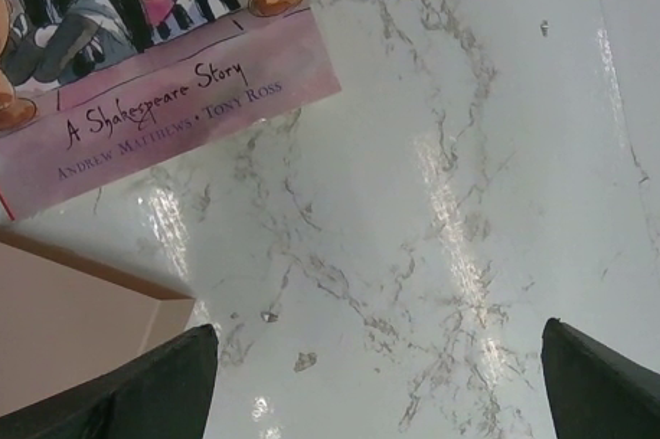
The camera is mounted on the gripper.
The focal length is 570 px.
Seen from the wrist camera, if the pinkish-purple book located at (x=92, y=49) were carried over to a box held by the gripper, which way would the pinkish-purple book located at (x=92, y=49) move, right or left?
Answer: right
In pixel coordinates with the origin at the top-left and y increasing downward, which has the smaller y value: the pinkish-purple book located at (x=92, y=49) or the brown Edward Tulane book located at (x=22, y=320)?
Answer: the pinkish-purple book
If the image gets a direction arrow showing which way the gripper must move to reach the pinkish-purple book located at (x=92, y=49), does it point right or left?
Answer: left
